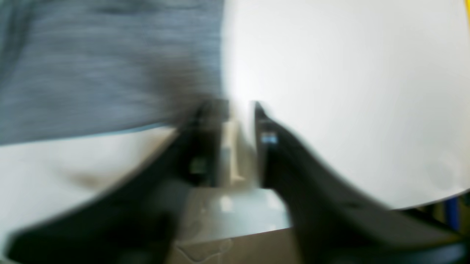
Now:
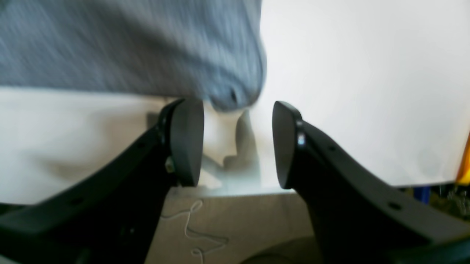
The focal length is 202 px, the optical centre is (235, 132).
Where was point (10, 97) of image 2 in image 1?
[22, 173]
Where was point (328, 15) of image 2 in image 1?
[289, 54]
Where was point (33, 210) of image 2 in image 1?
on the gripper
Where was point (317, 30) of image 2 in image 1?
[282, 68]
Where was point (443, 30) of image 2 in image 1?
[416, 41]
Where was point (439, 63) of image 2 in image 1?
[422, 71]
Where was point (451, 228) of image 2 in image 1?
on the gripper
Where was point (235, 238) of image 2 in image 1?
out of view
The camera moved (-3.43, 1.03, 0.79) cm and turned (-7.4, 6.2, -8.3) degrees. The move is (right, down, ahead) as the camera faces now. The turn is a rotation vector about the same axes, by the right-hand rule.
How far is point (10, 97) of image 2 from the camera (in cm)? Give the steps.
Match in image 1: (22, 173)
Lens distortion: too large to triangulate
Depth by eye ≈ 12.1 cm
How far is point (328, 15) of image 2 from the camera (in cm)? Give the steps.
Match in image 1: (289, 54)
Lens distortion: small
Without the rotation = (289, 54) rotated by (7.4, -6.2, 8.3) degrees = (281, 32)
Disparity in x = 281 − 328 = -47 px
Pixels from centre = 281 − 235 = 46 px
Depth = (focal length × move right − pixels from centre × move ahead) ÷ disparity = (202 × (-3.43) − 46 × 0.79) ÷ (-47) = (-692.86 − 36.34) ÷ (-47) = -729.2 ÷ (-47) = 15.5 cm
